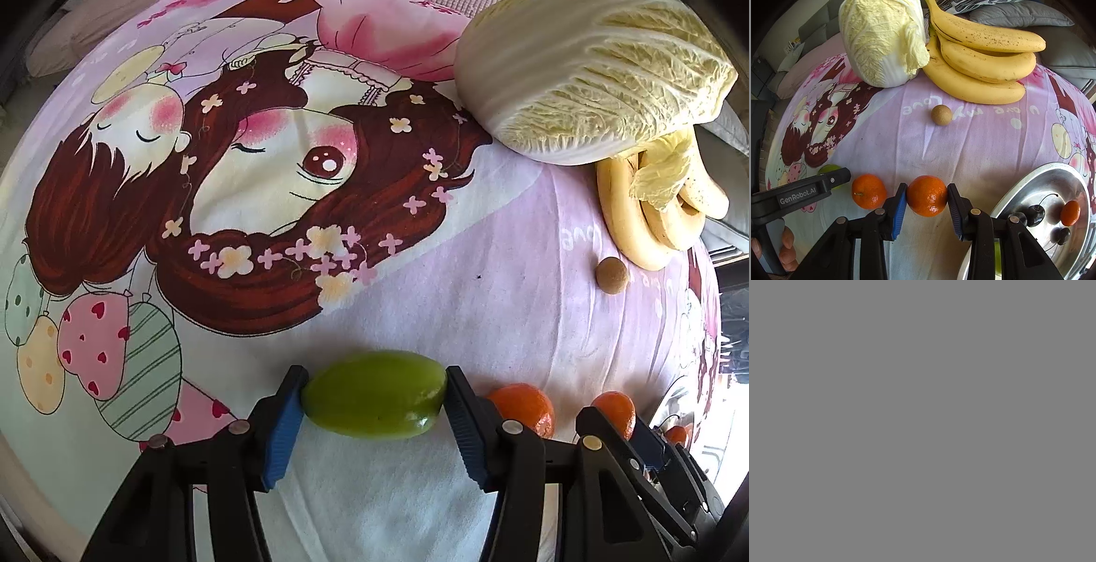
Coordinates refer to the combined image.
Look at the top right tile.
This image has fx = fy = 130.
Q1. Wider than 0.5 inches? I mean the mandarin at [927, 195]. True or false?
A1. True.

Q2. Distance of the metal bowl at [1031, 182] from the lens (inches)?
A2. Its depth is about 4.1 inches.

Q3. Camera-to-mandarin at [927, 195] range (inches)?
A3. Estimated at 3.9 inches.

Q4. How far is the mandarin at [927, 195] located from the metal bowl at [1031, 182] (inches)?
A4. Approximately 4.3 inches.

